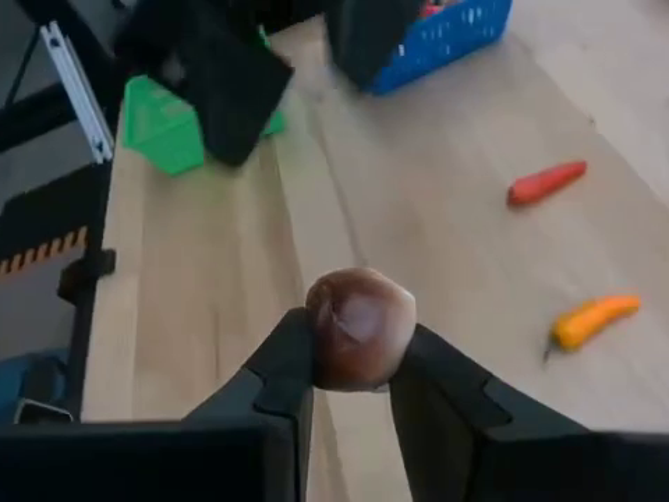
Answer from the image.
lens-to-pixel x=499, y=385 distance (cm): 7
est. distance pixel x=152, y=481 to pixel x=523, y=223 (cm): 30
pixel x=523, y=223 depth estimate (cm): 30
nearer the camera, pixel x=456, y=31 or pixel x=181, y=112: pixel x=456, y=31
